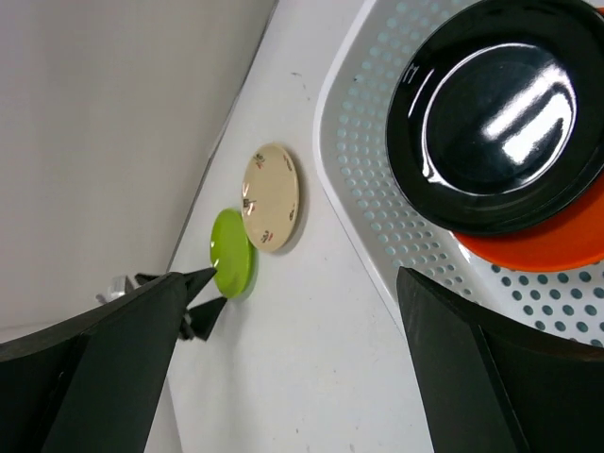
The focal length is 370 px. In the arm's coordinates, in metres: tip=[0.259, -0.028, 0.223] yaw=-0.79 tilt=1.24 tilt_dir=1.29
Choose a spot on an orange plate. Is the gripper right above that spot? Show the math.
Orange plate: at (557, 245)
Going straight down, the gripper lands at: (524, 268)
Gap right in the image ≈ 0.035 m
Gap up in the image ≈ 0.013 m
Image right, in the arm's axes = (cos(yaw), sin(yaw)) = (cos(-0.79), sin(-0.79)) = (0.704, -0.710)
Image up, in the arm's axes = (-sin(yaw), cos(yaw)) = (0.710, 0.704)
Move = gap right × image right + gap up × image up = 0.035 × (0.704, -0.710) + 0.013 × (0.710, 0.704) = (0.034, -0.016) m
New position = tip + move = (0.259, -0.028) + (0.034, -0.016) = (0.293, -0.044) m
Length of the move = √(0.034² + (-0.016)²) = 0.038 m
Lined up (within 0.02 m)? 0.038 ≥ 0.02, so no
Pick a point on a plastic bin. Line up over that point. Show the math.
Plastic bin: at (377, 170)
Going straight down, the gripper lands at: (524, 268)
Gap right in the image ≈ -0.102 m
Gap up in the image ≈ 0.087 m
Image right, in the arm's axes = (cos(yaw), sin(yaw)) = (cos(-0.79), sin(-0.79)) = (0.704, -0.710)
Image up, in the arm's axes = (-sin(yaw), cos(yaw)) = (0.710, 0.704)
Move = gap right × image right + gap up × image up = -0.102 × (0.704, -0.710) + 0.087 × (0.710, 0.704) = (-0.010, 0.134) m
New position = tip + move = (0.259, -0.028) + (-0.010, 0.134) = (0.249, 0.106) m
Length of the move = √((-0.010)² + 0.134²) = 0.134 m
Lined up before the move (within 0.02 m)? 0.134 ≥ 0.02, so no
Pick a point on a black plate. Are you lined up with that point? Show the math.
Black plate: at (495, 113)
Going straight down, the gripper lands at: (524, 268)
Gap right in the image ≈ 0.010 m (measured in the arm's xy plane; from this camera angle, the point appears left of the landing spot)
Gap up in the image ≈ 0.098 m
Image right, in the arm's axes = (cos(yaw), sin(yaw)) = (cos(-0.79), sin(-0.79)) = (0.704, -0.710)
Image up, in the arm's axes = (-sin(yaw), cos(yaw)) = (0.710, 0.704)
Move = gap right × image right + gap up × image up = 0.010 × (0.704, -0.710) + 0.098 × (0.710, 0.704) = (0.077, 0.062) m
New position = tip + move = (0.259, -0.028) + (0.077, 0.062) = (0.336, 0.034) m
Length of the move = √(0.077² + 0.062²) = 0.099 m
Lined up (within 0.02 m)? 0.099 ≥ 0.02, so no
